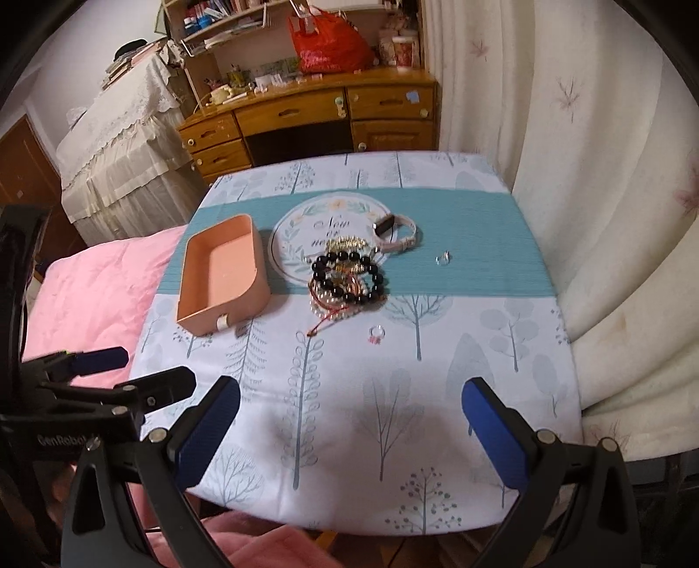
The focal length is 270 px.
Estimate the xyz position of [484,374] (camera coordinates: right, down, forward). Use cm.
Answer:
(15.2, 8.4, 26.9)

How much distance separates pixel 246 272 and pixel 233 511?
341 mm

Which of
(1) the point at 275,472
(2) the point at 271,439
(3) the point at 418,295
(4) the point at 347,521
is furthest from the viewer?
(3) the point at 418,295

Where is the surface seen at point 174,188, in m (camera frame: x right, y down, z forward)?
(-0.940, -0.601, 1.106)

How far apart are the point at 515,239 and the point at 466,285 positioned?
135mm

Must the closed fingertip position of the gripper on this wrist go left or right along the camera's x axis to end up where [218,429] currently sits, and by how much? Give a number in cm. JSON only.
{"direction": "left", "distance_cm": 5.4}

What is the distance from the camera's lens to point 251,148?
3.486 feet

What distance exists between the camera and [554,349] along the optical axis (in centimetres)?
26.5

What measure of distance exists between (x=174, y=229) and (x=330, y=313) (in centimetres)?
72.3

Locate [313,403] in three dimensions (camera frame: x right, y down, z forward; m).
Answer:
(-0.041, 0.114, 0.281)

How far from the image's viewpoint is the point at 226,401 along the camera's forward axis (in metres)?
0.098

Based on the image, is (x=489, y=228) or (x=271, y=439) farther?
(x=489, y=228)

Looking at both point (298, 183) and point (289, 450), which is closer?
point (289, 450)

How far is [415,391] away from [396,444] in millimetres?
61

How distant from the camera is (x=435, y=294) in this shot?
33.1cm

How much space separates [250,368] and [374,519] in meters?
0.231

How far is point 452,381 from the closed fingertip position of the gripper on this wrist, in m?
0.189

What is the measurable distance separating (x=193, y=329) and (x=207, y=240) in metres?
0.176

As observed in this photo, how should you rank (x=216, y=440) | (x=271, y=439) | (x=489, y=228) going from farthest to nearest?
1. (x=489, y=228)
2. (x=271, y=439)
3. (x=216, y=440)

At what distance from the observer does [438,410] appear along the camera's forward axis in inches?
10.19

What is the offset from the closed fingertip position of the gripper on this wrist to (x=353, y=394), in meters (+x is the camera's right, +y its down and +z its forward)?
(0.002, 0.066, 0.152)

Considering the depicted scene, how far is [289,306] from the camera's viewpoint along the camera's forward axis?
352 mm

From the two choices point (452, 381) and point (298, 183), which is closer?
point (452, 381)

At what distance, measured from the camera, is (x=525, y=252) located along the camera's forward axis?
34.6cm

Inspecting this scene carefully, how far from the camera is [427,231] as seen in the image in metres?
0.387

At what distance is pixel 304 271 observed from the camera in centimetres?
37.9

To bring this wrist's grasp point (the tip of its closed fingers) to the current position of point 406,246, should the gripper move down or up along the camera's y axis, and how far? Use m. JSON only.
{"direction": "up", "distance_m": 0.114}
